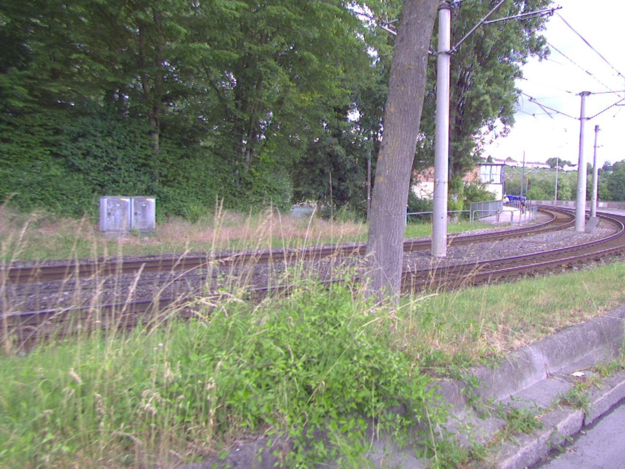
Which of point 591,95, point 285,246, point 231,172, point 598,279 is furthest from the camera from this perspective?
point 591,95

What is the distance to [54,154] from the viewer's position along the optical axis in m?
16.4

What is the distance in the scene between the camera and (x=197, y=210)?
18377 mm

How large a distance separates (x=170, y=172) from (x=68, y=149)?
3.34m

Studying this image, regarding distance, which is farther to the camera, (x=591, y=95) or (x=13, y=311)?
(x=591, y=95)

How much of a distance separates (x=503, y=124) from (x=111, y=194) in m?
24.5

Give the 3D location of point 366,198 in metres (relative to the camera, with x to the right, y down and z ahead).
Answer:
(3.48, -2.24, 31.14)

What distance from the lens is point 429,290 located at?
778 cm

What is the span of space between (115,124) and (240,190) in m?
5.34

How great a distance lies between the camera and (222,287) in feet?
27.8

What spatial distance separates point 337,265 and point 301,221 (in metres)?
14.0

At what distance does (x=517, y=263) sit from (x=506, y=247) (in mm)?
3564

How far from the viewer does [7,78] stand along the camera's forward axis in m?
13.9

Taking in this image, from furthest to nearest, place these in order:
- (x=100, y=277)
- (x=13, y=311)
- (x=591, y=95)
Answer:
1. (x=591, y=95)
2. (x=100, y=277)
3. (x=13, y=311)

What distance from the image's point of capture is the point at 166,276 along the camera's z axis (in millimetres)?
8810

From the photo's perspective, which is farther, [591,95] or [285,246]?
[591,95]

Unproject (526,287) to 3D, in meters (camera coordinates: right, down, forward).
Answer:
(3.01, 0.71, 6.68)

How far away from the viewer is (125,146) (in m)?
16.8

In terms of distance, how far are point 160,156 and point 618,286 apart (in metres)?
15.1

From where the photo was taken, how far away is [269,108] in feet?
64.9

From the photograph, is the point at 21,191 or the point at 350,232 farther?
the point at 350,232

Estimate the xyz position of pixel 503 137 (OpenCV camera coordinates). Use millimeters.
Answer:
(12297, -5990, 30392)

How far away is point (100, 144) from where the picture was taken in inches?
637
